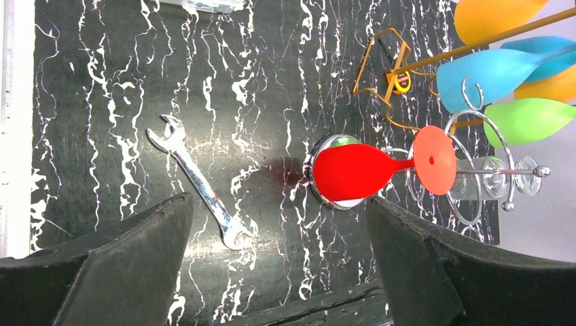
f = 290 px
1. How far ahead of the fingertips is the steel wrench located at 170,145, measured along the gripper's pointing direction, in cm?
19.7
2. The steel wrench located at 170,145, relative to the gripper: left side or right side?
left
